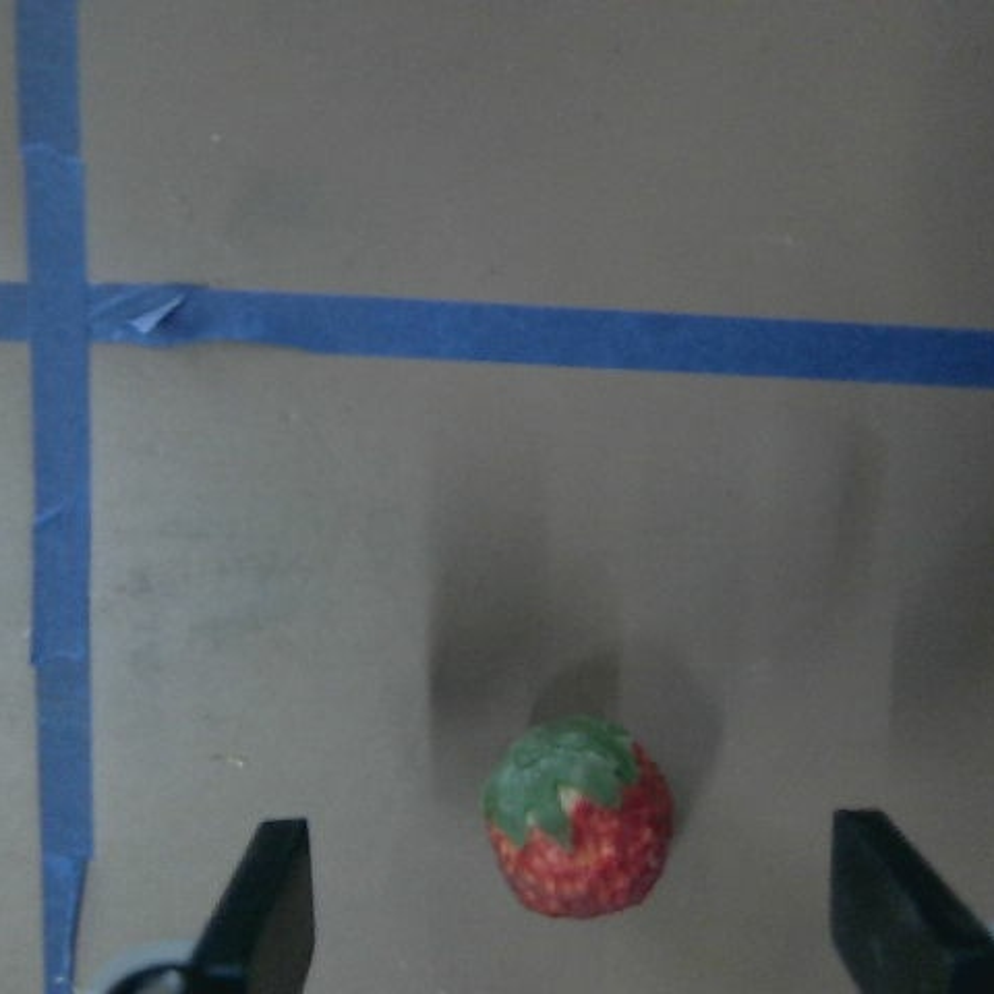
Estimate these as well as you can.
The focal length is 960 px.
The physical width of the red strawberry comes out to 3.1 cm.
